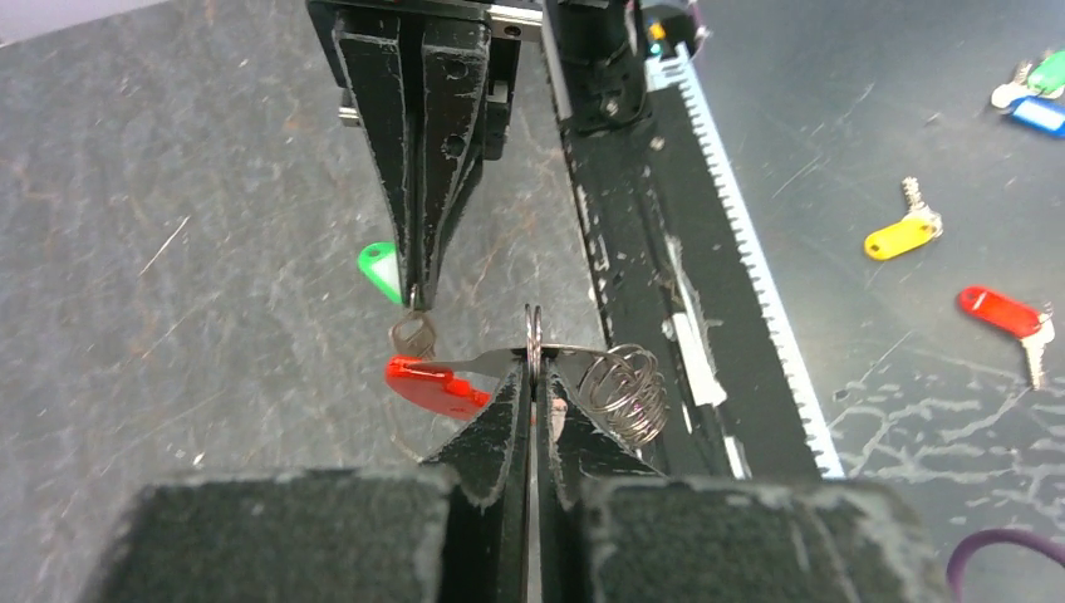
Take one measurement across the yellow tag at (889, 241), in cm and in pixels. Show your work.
Actual span: about 5.0 cm
Edges: (867, 252), (931, 223)
Span in pixels = sqrt((931 - 867)^2 + (252 - 223)^2) = 70 px
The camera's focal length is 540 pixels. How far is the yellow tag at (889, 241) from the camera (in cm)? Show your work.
Distance = focal length * actual span / span in pixels = 540 * 5.0 / 70 = 38.6 cm
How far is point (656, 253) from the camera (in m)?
0.43
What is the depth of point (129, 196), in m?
0.55
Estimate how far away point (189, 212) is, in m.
0.53
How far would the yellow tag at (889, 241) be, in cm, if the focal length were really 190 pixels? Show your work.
Distance = focal length * actual span / span in pixels = 190 * 5.0 / 70 = 13.6 cm
